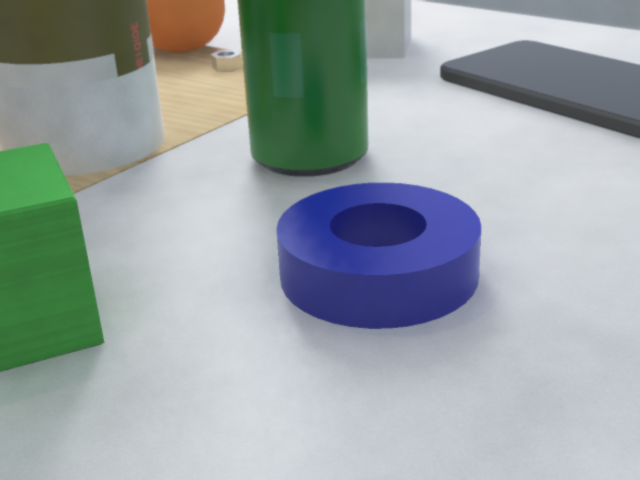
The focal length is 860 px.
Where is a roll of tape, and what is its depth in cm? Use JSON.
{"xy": [379, 274], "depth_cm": 25.4}
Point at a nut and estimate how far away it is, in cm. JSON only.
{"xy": [226, 60], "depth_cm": 50.6}
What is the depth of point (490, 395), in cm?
23.2
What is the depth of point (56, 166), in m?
0.26
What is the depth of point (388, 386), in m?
0.24
